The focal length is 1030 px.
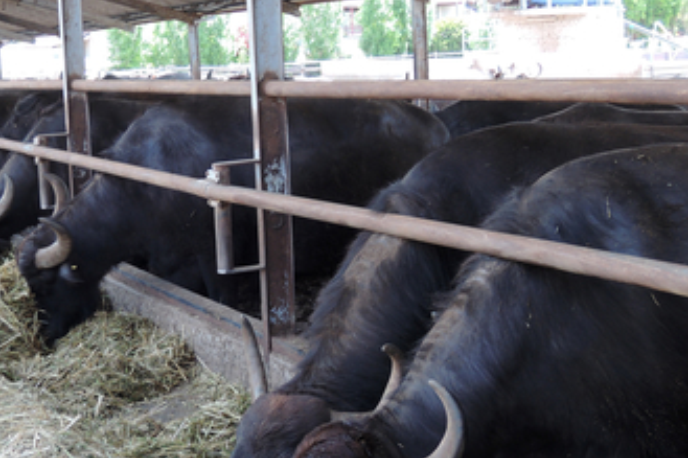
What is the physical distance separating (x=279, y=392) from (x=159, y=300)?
2.55m

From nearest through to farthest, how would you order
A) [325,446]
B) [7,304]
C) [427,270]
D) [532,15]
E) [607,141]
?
[325,446]
[427,270]
[607,141]
[7,304]
[532,15]

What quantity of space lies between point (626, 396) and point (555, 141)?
1.58 m

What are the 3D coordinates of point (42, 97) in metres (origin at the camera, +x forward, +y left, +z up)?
(10.06, 2.98, 1.31)

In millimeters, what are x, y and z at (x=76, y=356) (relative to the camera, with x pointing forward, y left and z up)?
(5651, 1495, -712)

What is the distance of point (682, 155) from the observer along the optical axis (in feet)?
12.4

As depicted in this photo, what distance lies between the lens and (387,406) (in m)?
3.27

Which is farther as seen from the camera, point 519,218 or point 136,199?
point 136,199

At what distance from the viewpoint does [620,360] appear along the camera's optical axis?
3.42 meters

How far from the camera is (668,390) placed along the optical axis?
11.4ft

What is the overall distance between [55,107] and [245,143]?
10.3ft

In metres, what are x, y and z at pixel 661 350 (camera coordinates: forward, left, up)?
(3.47, -1.04, -0.40)

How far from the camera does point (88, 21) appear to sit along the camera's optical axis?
2001 centimetres

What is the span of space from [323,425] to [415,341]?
0.71m

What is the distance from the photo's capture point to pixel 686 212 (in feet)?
11.7

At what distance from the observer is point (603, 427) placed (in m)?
3.34

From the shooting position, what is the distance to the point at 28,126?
9.53 m

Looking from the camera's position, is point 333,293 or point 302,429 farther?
point 333,293

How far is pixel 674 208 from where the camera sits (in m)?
3.59

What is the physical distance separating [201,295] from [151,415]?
169 centimetres

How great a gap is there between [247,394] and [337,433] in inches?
64.6

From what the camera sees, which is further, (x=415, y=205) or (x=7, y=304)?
(x=7, y=304)

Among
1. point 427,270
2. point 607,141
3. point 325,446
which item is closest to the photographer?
point 325,446
